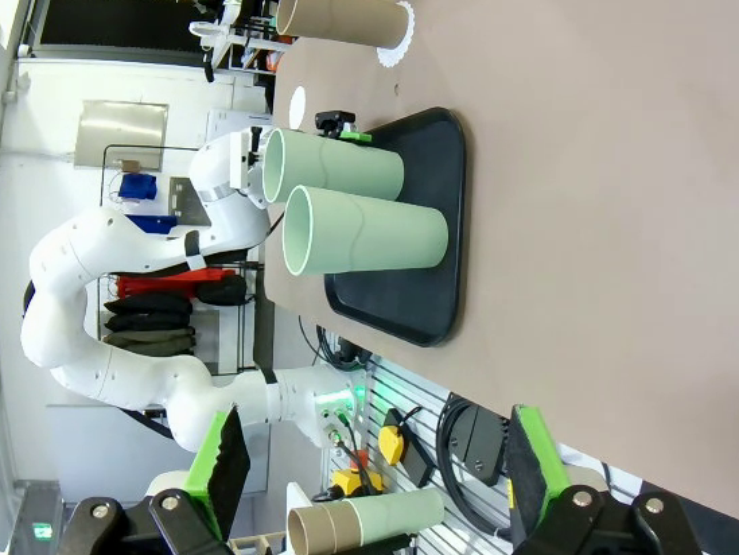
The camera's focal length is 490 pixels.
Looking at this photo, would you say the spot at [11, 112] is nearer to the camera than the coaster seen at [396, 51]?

No.

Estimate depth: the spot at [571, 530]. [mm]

About 86 mm.

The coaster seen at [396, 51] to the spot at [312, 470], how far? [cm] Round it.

About 319 cm.

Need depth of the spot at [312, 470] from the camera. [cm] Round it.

About 328 cm.

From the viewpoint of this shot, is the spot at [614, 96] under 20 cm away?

No.

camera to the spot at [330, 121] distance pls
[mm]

About 595 mm.

